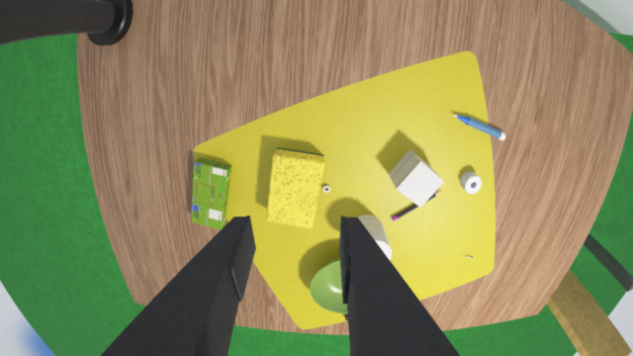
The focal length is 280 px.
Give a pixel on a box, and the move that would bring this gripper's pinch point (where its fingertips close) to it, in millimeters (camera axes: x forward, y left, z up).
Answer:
(210,193), offset (288, 149, -1)

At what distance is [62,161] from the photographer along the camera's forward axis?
4.000ft

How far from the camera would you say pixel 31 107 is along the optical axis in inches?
41.93

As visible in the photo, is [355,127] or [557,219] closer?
[355,127]

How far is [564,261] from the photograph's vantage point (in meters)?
0.497

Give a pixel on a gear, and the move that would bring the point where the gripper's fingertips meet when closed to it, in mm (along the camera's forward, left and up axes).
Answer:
[470,182], offset (278, -243, 14)

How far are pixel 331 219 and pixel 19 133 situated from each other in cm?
222.1

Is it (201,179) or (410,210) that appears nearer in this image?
(201,179)

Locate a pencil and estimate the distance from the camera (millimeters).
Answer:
[411, 208], 417 millimeters

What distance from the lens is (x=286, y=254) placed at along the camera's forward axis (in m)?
0.464

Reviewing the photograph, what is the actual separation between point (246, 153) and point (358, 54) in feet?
0.672

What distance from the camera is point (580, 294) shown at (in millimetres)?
1037

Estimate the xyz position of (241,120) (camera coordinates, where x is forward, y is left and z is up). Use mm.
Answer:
(370, 102, 79)

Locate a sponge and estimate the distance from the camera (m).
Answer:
[294,187], 0.375 m

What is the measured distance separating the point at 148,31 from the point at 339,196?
377 mm

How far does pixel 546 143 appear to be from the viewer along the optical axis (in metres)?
0.375

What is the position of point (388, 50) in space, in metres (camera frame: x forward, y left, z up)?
(0.330, -0.093, 0.165)

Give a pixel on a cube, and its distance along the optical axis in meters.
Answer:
(414, 178), 0.351 meters

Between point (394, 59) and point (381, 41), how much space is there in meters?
0.030

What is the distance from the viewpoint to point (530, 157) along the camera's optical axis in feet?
1.268

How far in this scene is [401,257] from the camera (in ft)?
1.533

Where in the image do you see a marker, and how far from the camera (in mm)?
[482,127], 356 mm
